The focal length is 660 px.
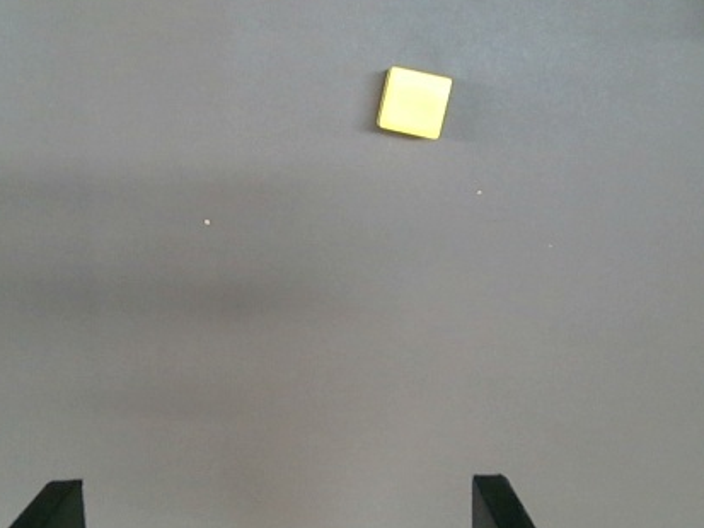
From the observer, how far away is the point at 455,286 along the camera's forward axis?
61.5 centimetres

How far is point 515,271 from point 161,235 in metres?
0.327

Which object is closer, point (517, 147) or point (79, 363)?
point (517, 147)

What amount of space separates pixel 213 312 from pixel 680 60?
466mm

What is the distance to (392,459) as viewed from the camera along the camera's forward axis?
0.662 metres

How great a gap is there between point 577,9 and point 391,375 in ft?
1.193

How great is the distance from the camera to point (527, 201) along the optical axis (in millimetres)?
594

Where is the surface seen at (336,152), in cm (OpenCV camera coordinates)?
(-1.4, -9.9, 58.2)

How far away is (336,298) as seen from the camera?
0.618 metres

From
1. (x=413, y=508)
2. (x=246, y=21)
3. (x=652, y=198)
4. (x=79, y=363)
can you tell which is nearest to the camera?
(x=246, y=21)

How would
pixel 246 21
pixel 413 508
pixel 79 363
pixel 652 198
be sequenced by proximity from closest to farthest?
pixel 246 21, pixel 652 198, pixel 79 363, pixel 413 508

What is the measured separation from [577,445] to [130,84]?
0.540 m

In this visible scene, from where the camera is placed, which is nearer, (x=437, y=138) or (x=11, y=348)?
(x=437, y=138)

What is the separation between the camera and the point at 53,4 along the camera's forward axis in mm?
547

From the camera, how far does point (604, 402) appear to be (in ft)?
2.115

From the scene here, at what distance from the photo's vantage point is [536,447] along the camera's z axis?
25.89 inches

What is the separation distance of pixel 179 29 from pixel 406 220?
258 millimetres

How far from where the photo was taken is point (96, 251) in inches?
23.80

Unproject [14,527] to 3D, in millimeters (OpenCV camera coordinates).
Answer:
(-65, 51, 125)

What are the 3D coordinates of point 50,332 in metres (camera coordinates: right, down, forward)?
(-0.292, 0.067, 0.626)

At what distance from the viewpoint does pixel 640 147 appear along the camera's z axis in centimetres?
58.2

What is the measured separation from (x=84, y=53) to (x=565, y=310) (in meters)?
0.490

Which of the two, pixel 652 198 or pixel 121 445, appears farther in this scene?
pixel 121 445
